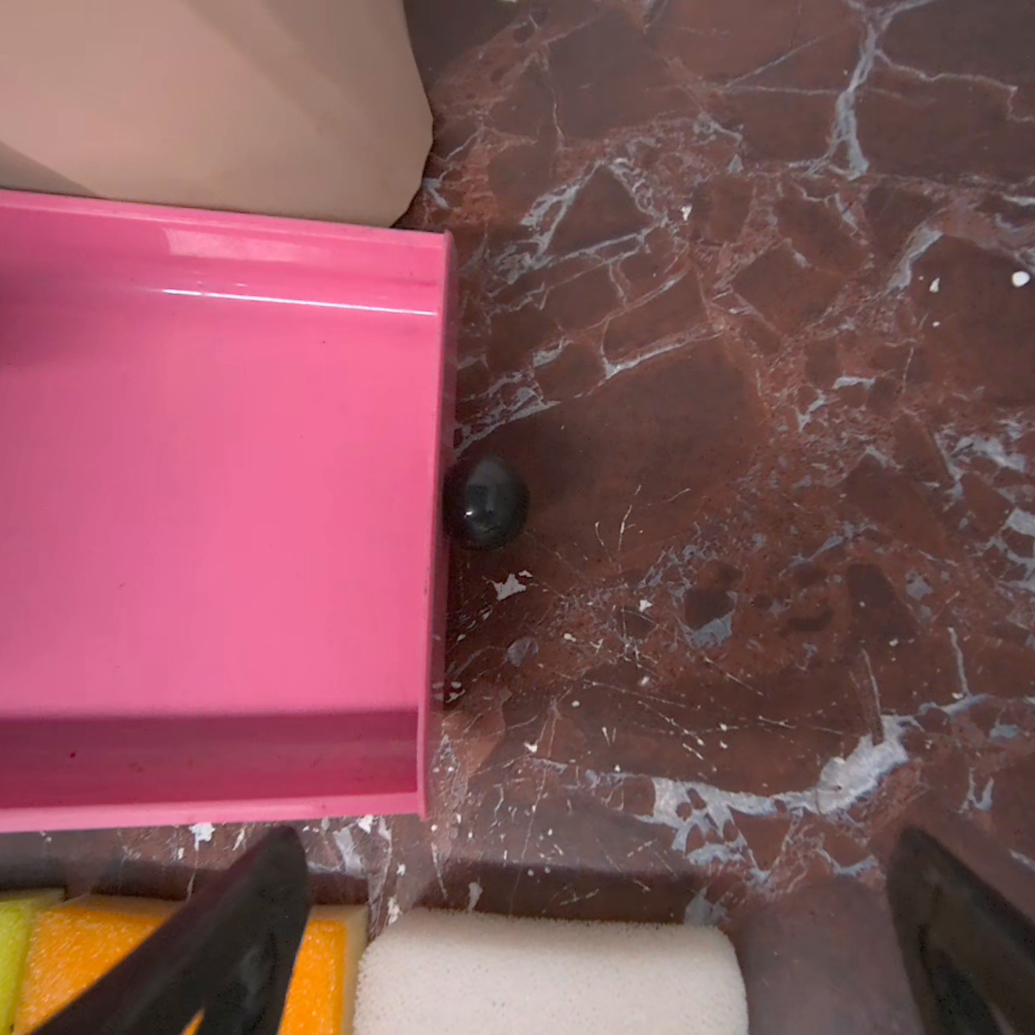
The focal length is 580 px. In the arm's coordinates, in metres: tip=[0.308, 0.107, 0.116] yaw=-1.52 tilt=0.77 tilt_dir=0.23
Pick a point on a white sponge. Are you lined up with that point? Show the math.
White sponge: at (457, 972)
Spot straight below the gripper: (649, 780)
Offset right in the image ≈ -0.054 m
Offset up in the image ≈ -0.047 m
Image right, in the arm's axes = (cos(yaw), sin(yaw)) = (cos(-1.52), sin(-1.52)) = (0.051, -0.999)
Image up, in the arm's axes = (-sin(yaw), cos(yaw)) = (0.999, 0.051)
Move = offset right × image right + offset up × image up = -0.054 × (0.051, -0.999) + (-0.047) × (0.999, 0.051) = (-0.050, 0.052) m
Target = tip + move = (0.308, 0.107) + (-0.050, 0.052) = (0.258, 0.159) m
Length of the move = √((-0.050)² + 0.052²) = 0.072 m
Lined up (within 0.02 m)? 0.072 ≥ 0.02, so no
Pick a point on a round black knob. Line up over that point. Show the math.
Round black knob: at (486, 493)
Spot straight below the gripper: (649, 780)
Offset right in the image ≈ -0.046 m
Offset up in the image ≈ 0.081 m
Image right, in the arm's axes = (cos(yaw), sin(yaw)) = (cos(-1.52), sin(-1.52)) = (0.051, -0.999)
Image up, in the arm's axes = (-sin(yaw), cos(yaw)) = (0.999, 0.051)
Move = offset right × image right + offset up × image up = -0.046 × (0.051, -0.999) + 0.081 × (0.999, 0.051) = (0.079, 0.050) m
Target = tip + move = (0.308, 0.107) + (0.079, 0.050) = (0.387, 0.157) m
Length of the move = √(0.079² + 0.050²) = 0.093 m
Already lined up (within 0.02 m)? 0.093 ≥ 0.02, so no
